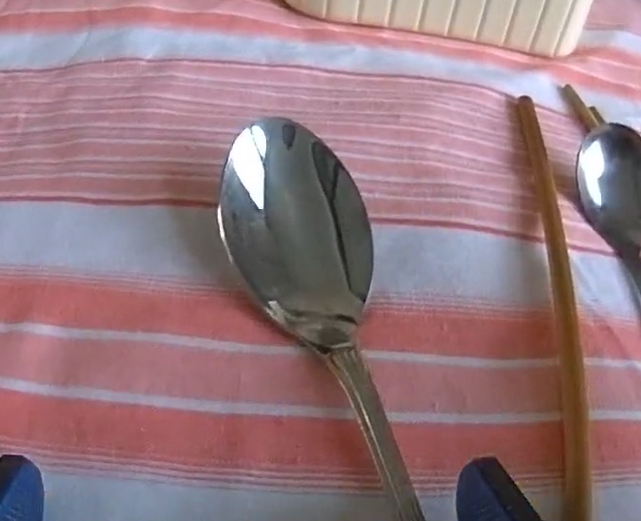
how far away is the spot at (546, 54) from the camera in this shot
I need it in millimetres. 275 mm
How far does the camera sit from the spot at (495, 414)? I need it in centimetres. 13.8 cm
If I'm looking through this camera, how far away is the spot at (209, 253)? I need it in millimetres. 158 mm
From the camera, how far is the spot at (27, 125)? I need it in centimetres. 18.5 cm
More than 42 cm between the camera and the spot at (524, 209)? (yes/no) no
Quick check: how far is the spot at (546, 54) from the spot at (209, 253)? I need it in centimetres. 21.5 cm
